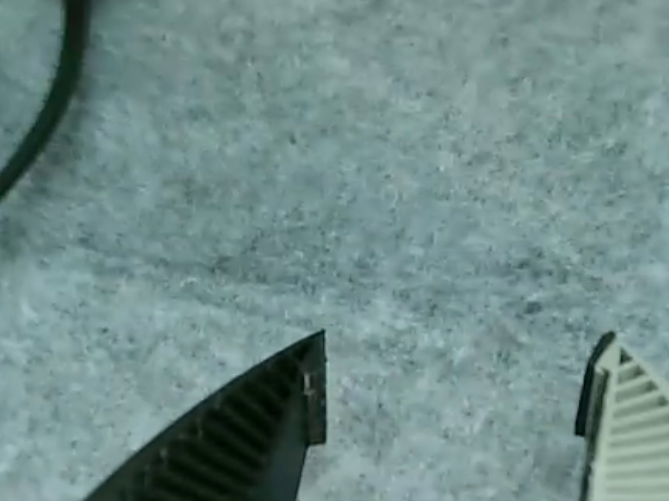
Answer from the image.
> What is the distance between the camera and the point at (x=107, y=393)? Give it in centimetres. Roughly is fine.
14
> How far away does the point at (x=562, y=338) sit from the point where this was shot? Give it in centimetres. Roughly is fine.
13
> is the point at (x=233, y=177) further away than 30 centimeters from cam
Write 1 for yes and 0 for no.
0
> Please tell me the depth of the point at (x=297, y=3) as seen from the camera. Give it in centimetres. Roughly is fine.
13
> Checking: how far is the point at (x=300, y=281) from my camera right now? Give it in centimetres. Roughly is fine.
14
